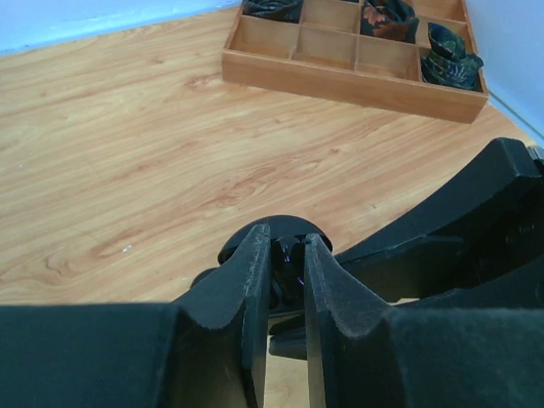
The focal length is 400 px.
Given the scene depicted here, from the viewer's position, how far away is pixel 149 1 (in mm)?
610

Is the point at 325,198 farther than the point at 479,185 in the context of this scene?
Yes

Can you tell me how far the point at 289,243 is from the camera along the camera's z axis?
0.490ft

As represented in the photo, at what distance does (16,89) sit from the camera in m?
0.506

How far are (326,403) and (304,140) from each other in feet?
1.457

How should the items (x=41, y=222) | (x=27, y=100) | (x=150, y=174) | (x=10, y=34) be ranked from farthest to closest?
(x=10, y=34) > (x=27, y=100) > (x=150, y=174) > (x=41, y=222)

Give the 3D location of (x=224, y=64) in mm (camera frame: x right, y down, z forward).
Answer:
(-62, -182, 517)

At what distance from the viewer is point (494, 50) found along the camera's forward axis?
2.047ft

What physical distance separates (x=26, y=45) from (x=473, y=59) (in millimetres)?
613

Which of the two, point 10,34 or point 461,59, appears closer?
point 461,59

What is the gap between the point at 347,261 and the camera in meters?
0.173

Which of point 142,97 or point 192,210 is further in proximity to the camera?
point 142,97

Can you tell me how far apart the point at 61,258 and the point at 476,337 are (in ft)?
1.366

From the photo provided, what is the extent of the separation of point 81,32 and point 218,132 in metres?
0.289

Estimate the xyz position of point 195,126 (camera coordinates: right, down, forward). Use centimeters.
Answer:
(-9.3, -9.5, 49.3)

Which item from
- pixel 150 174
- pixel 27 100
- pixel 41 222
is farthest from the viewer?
pixel 27 100

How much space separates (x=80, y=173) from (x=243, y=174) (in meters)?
0.177

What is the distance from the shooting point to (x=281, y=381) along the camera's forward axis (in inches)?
13.30

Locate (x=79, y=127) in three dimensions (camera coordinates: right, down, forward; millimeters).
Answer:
(-227, -91, 479)

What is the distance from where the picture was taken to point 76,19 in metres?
0.579

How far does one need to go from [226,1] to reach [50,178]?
426 mm

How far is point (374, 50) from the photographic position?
55.2 cm

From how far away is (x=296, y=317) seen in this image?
16.5cm
